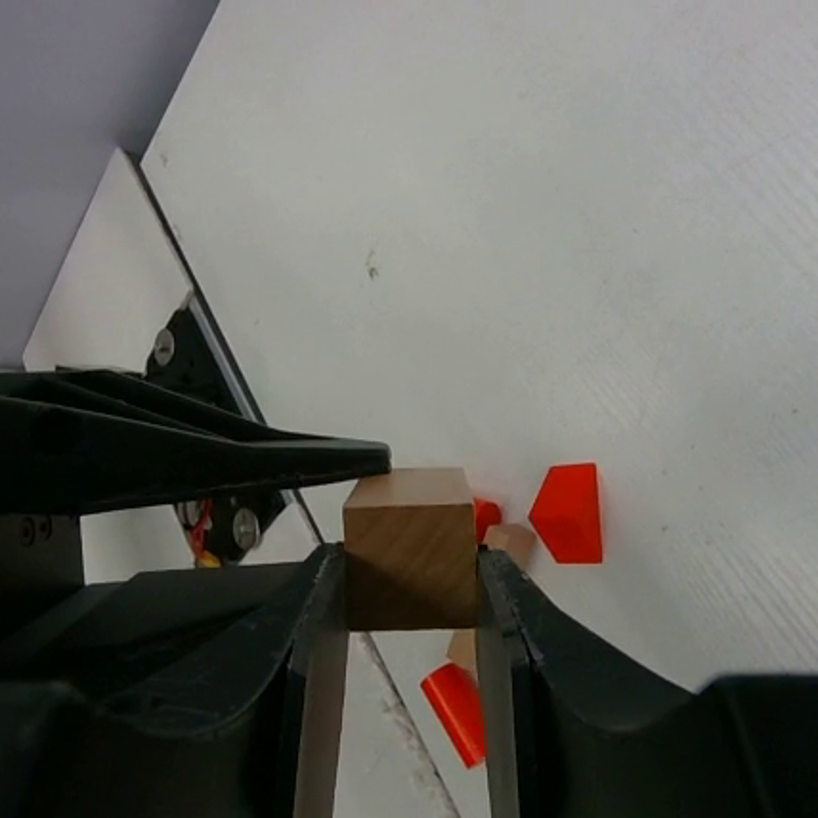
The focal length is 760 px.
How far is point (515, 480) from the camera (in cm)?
38.9
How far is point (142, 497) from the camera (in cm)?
14.1
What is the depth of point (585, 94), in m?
0.362
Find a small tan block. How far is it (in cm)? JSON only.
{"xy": [408, 520], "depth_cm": 14.0}
